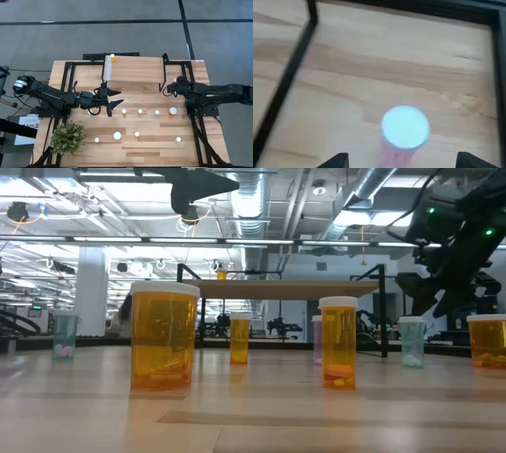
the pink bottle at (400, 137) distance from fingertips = 2.6 cm
